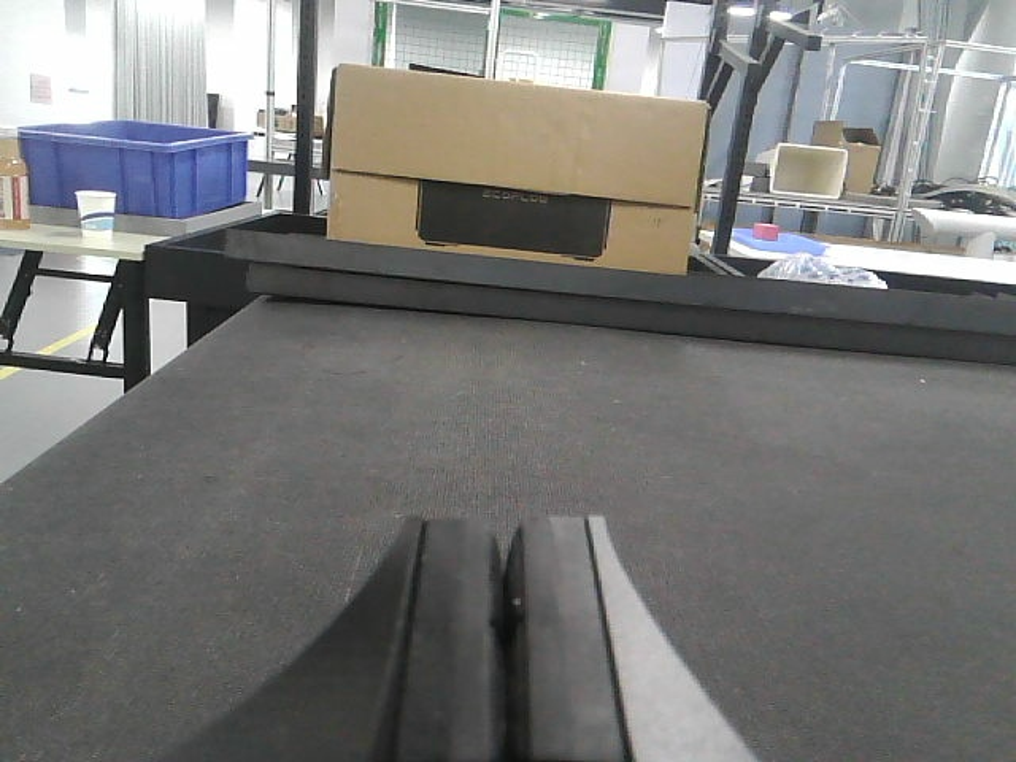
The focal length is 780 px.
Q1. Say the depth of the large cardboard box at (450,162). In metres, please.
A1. 0.931

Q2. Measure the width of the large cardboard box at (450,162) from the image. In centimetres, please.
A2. 20.1

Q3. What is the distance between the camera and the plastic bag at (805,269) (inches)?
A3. 64.6

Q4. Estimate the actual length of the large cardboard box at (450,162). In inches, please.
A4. 17.5

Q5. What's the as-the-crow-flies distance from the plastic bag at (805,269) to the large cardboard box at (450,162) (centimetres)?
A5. 100.5

